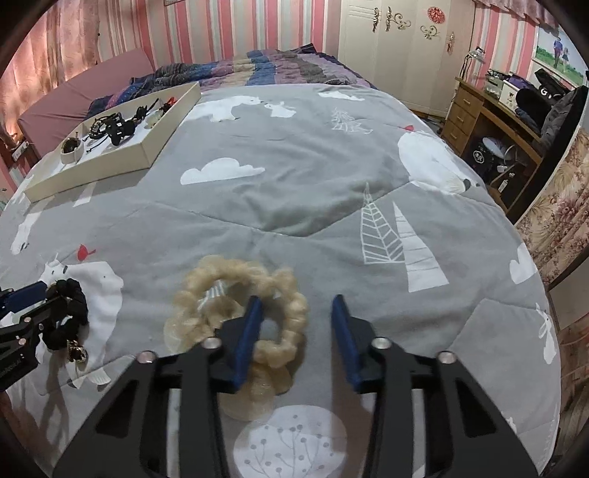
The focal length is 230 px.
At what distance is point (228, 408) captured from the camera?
87mm

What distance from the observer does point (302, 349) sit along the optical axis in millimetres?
113

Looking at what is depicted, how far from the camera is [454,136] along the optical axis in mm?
1611

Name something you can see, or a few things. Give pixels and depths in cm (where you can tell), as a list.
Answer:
- striped blanket (258, 66): 127.3 cm
- cream scrunchie (243, 294): 12.1 cm
- wooden desk (493, 121)

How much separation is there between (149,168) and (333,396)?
0.880 ft

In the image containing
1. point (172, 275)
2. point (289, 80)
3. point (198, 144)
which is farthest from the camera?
point (289, 80)

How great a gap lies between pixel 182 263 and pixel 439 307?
0.177m

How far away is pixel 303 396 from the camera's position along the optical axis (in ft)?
0.320

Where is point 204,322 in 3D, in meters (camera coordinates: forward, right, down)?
(0.108, -0.048, 0.043)

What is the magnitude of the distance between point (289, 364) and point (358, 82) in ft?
4.357

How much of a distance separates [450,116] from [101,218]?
2555 mm

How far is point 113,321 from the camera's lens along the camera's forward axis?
0.111 m

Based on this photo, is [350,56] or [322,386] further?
[350,56]

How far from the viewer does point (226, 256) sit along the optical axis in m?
0.146

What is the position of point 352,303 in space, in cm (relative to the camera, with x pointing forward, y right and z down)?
(12.9, 3.4, 3.7)

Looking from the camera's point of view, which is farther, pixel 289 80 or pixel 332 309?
pixel 289 80

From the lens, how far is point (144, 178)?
197 millimetres

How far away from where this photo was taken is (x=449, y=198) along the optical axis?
0.607 ft
